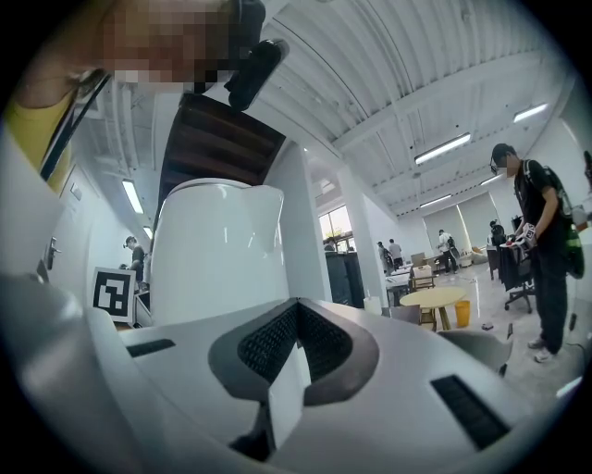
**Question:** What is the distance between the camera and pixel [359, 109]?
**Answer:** 144.1 cm.

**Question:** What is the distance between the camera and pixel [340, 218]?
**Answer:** 454.1 cm.

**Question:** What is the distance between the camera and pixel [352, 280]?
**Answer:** 187.7 cm.

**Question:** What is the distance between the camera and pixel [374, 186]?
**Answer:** 350.1 cm.

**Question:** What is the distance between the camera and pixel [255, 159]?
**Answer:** 172.3 cm.

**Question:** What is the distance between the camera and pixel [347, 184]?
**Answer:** 213.0 cm.

